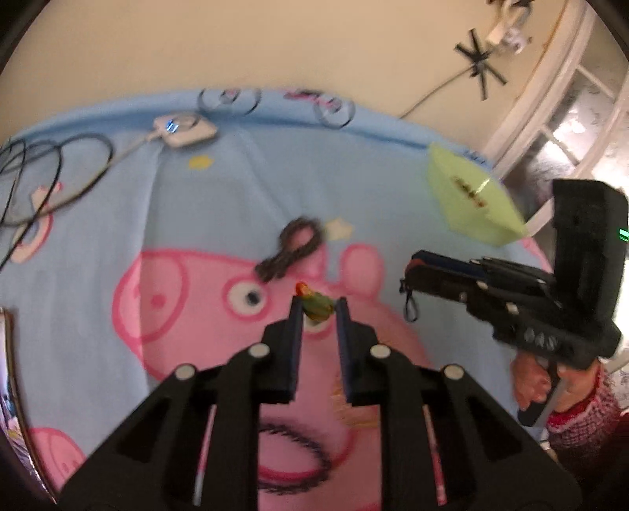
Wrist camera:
Between the surface at [344, 84] and the surface at [107, 217], the one closer to the camera is the surface at [107, 217].
The camera sees the surface at [323, 177] at a depth of 0.255 m.
The z-distance from the camera to the surface at [217, 72] is 0.241 m.
Along the camera's viewing axis, the surface at [288, 155] is 0.261 m out.
The camera is separated from the surface at [286, 98] by 0.280 m.
The distance from the camera to the surface at [304, 192] is 0.231 m.
The estimated distance from the surface at [286, 98] to the surface at [107, 217] is 0.259 m.
The vector from the surface at [323, 177] to the surface at [217, 72] has a length of 0.212 m.
